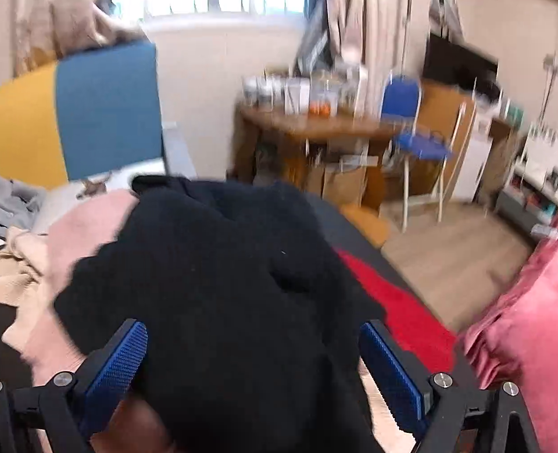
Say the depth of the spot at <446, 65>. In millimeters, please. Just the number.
1410

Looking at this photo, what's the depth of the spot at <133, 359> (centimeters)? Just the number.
8.7

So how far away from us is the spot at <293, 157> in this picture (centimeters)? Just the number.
93.4

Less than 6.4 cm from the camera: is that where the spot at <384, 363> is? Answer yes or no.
No

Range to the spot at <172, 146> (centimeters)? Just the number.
74.2

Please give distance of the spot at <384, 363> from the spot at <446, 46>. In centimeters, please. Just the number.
212.9

